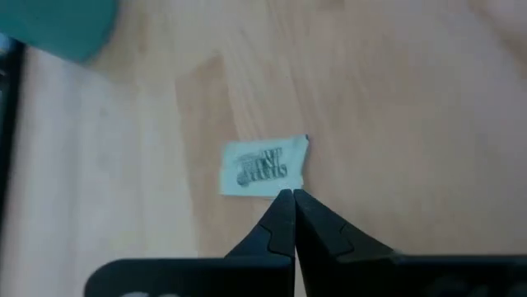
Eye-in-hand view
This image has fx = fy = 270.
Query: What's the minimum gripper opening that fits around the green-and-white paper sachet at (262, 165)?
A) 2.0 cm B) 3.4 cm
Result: B)
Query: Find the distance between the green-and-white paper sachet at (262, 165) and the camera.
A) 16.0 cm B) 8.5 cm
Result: A)
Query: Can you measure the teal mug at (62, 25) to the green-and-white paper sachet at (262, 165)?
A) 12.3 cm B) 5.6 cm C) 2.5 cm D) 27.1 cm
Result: D)
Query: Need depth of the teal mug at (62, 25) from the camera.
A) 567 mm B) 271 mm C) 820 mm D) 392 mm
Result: B)
